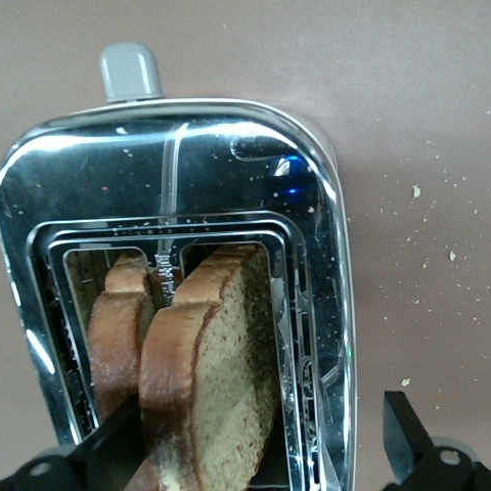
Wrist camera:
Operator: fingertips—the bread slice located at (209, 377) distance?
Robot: 1.3 in
